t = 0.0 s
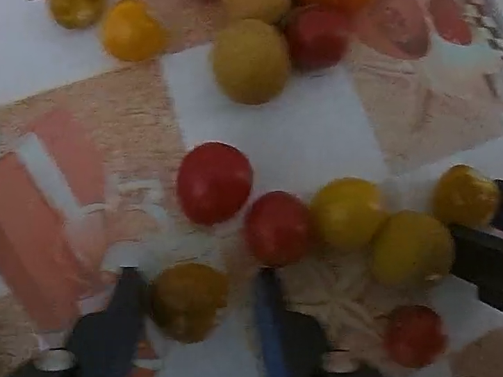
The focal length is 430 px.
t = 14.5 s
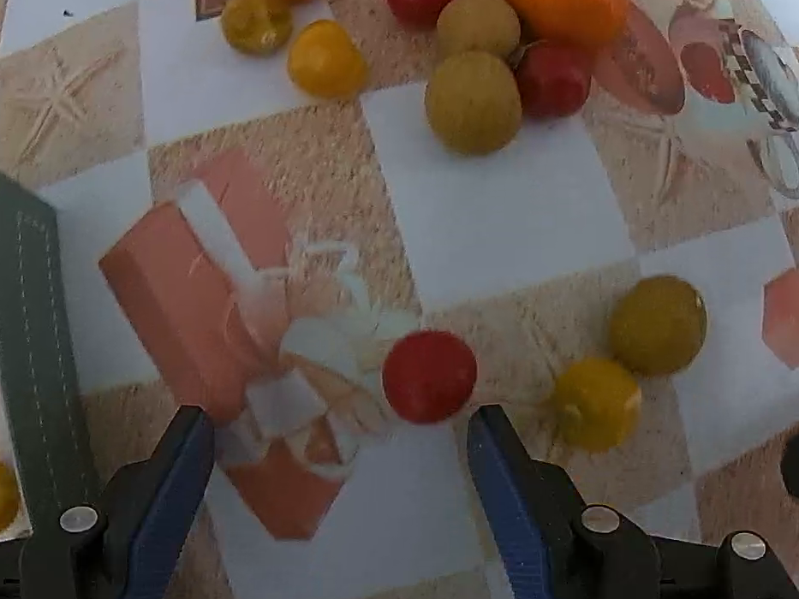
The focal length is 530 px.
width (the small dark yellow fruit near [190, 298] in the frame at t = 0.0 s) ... 2.1 centimetres
